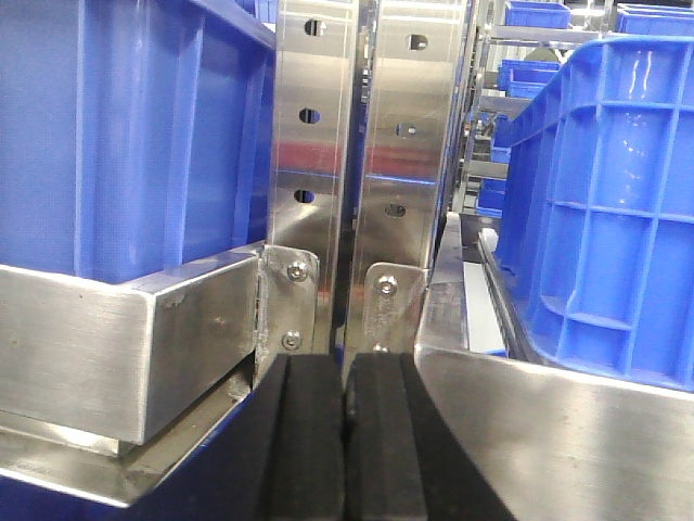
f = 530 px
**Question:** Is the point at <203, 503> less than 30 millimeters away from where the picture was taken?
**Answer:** No.

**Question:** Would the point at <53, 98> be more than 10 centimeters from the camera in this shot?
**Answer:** Yes.

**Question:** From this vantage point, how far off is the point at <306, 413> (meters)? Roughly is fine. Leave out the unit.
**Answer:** 0.09

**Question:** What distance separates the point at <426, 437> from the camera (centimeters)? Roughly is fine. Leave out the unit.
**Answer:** 9

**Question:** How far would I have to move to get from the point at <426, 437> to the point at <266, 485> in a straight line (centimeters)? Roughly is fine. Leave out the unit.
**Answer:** 3

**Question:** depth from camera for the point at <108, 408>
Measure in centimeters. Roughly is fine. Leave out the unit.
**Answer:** 26

